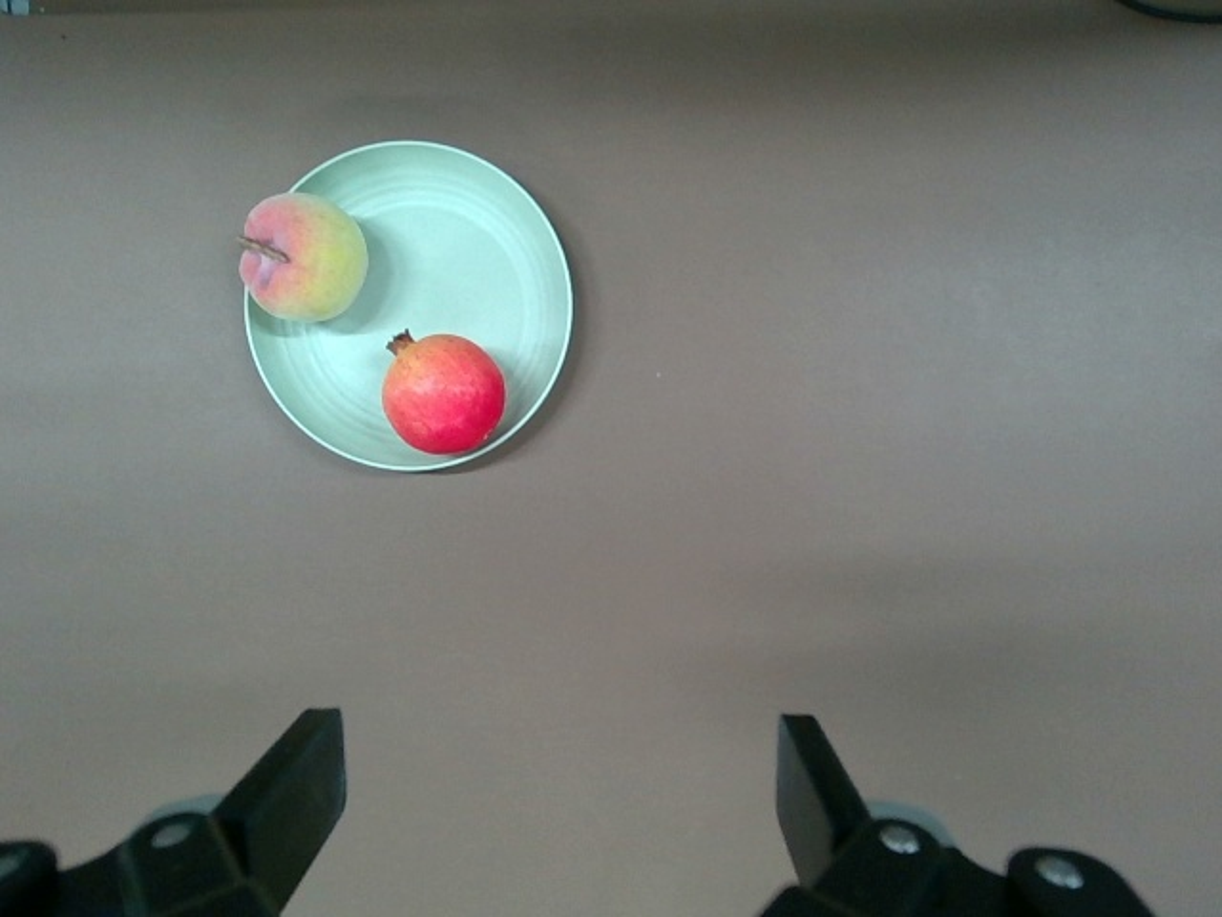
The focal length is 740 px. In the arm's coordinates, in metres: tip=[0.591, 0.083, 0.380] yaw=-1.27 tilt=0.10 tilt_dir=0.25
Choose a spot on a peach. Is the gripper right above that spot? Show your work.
Peach: at (302, 256)
Where the gripper would land: (594, 535)
Gap right in the picture ≈ -0.179 m
Gap up in the picture ≈ 0.187 m
Picture right, in the arm's axes = (cos(yaw), sin(yaw)) = (cos(-1.27), sin(-1.27)) = (0.296, -0.955)
Picture up, in the arm's axes = (-sin(yaw), cos(yaw)) = (0.955, 0.296)
Move = gap right * picture right + gap up * picture up = -0.179 * (0.296, -0.955) + 0.187 * (0.955, 0.296) = (0.126, 0.226) m
Target = tip + move = (0.591, 0.083) + (0.126, 0.226) = (0.717, 0.309) m
Length of the move = sqrt(0.126^2 + 0.226^2) = 0.259 m
Lined up (within 0.02 m)? 0.259 >= 0.02, so no
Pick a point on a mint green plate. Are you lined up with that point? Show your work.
Mint green plate: at (474, 245)
Where the gripper would land: (594, 535)
Gap right in the picture ≈ -0.083 m
Gap up in the picture ≈ 0.212 m
Picture right, in the arm's axes = (cos(yaw), sin(yaw)) = (cos(-1.27), sin(-1.27)) = (0.296, -0.955)
Picture up, in the arm's axes = (-sin(yaw), cos(yaw)) = (0.955, 0.296)
Move = gap right * picture right + gap up * picture up = -0.083 * (0.296, -0.955) + 0.212 * (0.955, 0.296) = (0.178, 0.142) m
Target = tip + move = (0.591, 0.083) + (0.178, 0.142) = (0.769, 0.225) m
Length of the move = sqrt(0.178^2 + 0.142^2) = 0.228 m
Lined up (within 0.02 m)? 0.228 >= 0.02, so no
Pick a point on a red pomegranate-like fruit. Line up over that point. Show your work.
Red pomegranate-like fruit: at (445, 394)
Where the gripper would land: (594, 535)
Gap right in the picture ≈ -0.092 m
Gap up in the picture ≈ 0.100 m
Picture right, in the arm's axes = (cos(yaw), sin(yaw)) = (cos(-1.27), sin(-1.27)) = (0.296, -0.955)
Picture up, in the arm's axes = (-sin(yaw), cos(yaw)) = (0.955, 0.296)
Move = gap right * picture right + gap up * picture up = -0.092 * (0.296, -0.955) + 0.100 * (0.955, 0.296) = (0.068, 0.117) m
Target = tip + move = (0.591, 0.083) + (0.068, 0.117) = (0.659, 0.200) m
Length of the move = sqrt(0.068^2 + 0.117^2) = 0.135 m
Lined up before moving (within 0.02 m)? 0.135 >= 0.02, so no
